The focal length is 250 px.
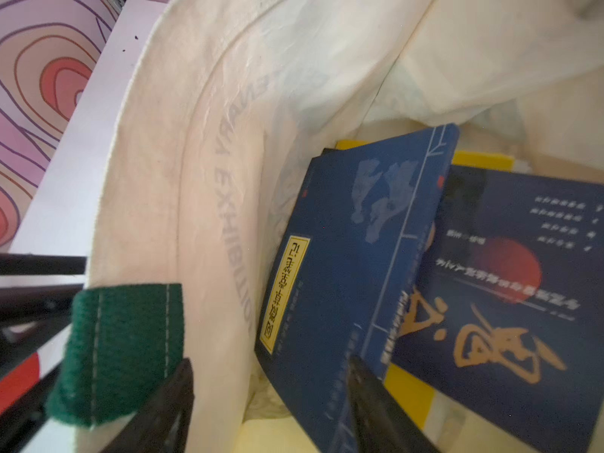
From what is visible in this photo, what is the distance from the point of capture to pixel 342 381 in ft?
0.497

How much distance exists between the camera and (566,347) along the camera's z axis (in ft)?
0.516

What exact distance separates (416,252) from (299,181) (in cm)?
12.9

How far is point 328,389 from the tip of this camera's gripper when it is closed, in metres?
0.079

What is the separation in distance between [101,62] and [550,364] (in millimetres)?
600

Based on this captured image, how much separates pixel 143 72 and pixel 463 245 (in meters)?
0.207

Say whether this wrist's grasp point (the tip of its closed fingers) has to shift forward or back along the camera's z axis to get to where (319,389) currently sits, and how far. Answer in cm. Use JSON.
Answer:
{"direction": "forward", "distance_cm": 6.7}

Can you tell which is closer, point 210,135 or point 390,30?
point 210,135

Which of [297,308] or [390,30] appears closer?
[390,30]

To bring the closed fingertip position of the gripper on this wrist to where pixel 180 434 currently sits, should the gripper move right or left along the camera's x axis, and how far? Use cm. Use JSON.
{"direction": "left", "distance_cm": 2.9}

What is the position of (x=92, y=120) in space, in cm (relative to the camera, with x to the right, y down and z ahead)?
(-32.4, -15.2, 35.5)

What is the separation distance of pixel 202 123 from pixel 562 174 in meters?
0.228

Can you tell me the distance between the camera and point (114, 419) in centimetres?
7.1

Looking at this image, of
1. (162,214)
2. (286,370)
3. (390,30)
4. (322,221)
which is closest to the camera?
(162,214)

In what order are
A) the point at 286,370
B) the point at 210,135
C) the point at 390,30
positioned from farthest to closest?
the point at 286,370 > the point at 390,30 > the point at 210,135

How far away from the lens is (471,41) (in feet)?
0.520

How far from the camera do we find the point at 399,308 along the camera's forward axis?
14.3cm

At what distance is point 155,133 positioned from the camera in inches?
3.72

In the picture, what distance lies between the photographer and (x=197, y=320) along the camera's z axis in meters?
0.114

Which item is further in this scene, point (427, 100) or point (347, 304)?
point (427, 100)

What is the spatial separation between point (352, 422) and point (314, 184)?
0.173 meters

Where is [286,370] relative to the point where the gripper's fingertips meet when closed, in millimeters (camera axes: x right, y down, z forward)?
(-2, 48, 91)

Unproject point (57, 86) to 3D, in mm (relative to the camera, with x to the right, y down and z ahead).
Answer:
(-408, -218, 377)

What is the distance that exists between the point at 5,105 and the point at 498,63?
0.582m

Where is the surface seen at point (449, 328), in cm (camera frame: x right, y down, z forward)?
(9.5, 6.3, 18.0)

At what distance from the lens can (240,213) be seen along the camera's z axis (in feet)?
0.485

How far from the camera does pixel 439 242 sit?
194 millimetres
